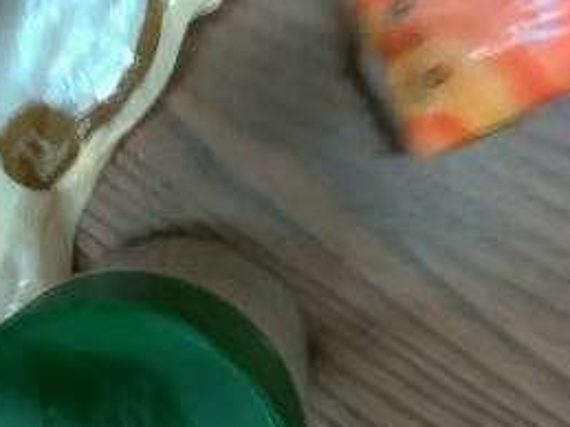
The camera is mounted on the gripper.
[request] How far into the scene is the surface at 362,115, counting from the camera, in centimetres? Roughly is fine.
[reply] 19 centimetres
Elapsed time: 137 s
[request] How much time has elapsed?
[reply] 137 seconds have elapsed.
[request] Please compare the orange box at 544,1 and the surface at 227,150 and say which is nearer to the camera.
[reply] The orange box at 544,1
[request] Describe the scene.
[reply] A blurry close view shows a brownish-grey wood-grain surface with three items near the edges. A container with a green lid is at the bottom left, a shiny pale packet with brown markings is at the top left, and an orange and yellow box is at the top right.
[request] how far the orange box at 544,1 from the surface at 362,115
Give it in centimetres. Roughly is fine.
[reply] 5 centimetres
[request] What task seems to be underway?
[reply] The camera seems to be moving over items on a wooden surface, perhaps to pick one up, but the exact task isn't clear.
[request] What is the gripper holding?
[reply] No gripper fingers are clearly visible, and nothing can be seen being held.
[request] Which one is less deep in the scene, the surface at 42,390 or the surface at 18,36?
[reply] The surface at 42,390
